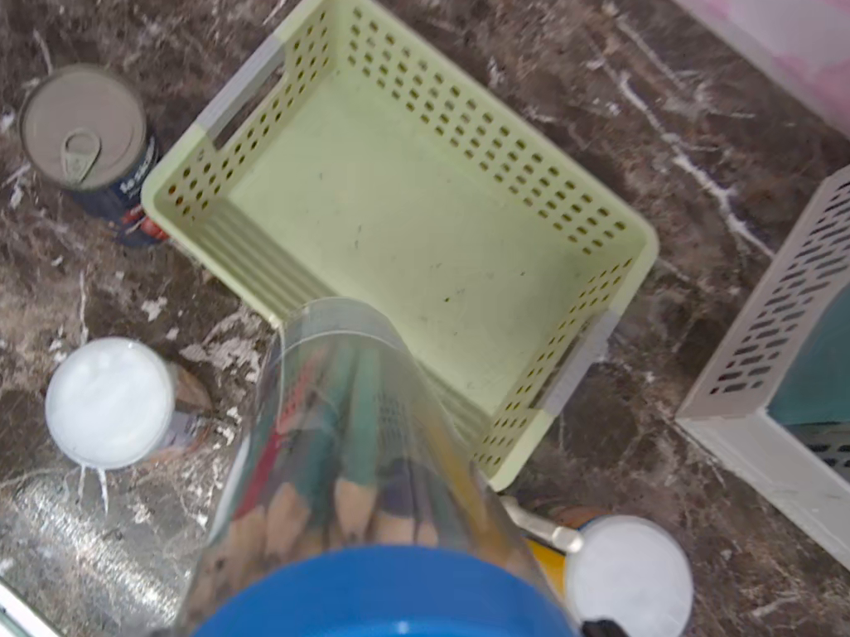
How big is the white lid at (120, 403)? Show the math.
Real size: about 6.7 cm
Opposite edges: (45, 403), (174, 403)
Apparent size = 174 - 45 = 129 px
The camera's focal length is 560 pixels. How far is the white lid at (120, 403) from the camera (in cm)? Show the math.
Distance = focal length * real size / apparent size = 560 * 6.7 / 129 = 29.1 cm
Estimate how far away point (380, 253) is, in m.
0.450
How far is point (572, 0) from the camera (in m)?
0.505
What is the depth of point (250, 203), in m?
0.448
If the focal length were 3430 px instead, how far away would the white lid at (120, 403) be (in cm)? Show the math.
Distance = focal length * real size / apparent size = 3430 * 6.7 / 129 = 178.1 cm
